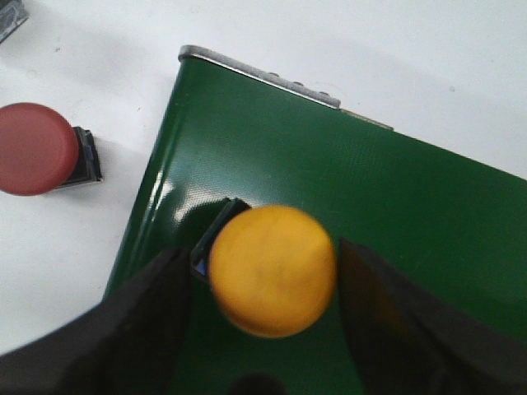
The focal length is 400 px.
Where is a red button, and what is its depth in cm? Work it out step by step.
Pixel: (39, 146)
Edge pixels: (39, 104), (39, 193)
Span in the image = 193 - 104 = 89 px
Physical span: about 3.6 cm
Distance = focal length * physical span / span in the image = 400 * 3.6 / 89 = 16.2 cm
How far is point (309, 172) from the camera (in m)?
0.20
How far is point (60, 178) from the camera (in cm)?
16.7
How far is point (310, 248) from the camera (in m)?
0.12
